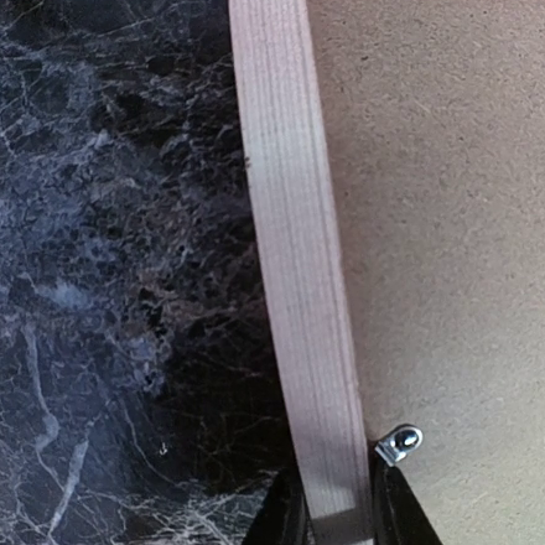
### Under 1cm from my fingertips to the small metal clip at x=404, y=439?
no

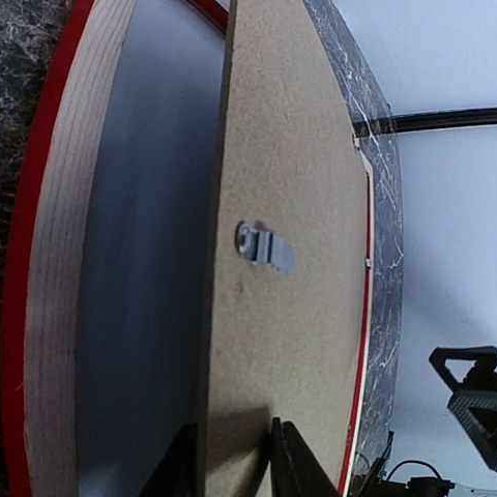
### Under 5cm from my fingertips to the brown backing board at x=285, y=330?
yes

